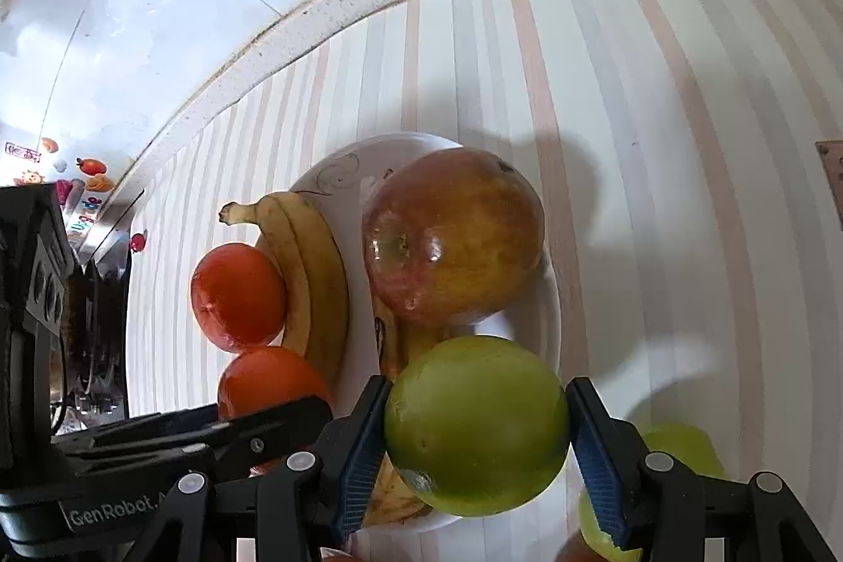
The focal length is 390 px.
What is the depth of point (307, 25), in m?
0.274
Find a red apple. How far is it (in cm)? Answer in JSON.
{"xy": [454, 230], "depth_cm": 11.5}
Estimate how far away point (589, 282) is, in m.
0.177
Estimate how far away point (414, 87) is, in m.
0.239
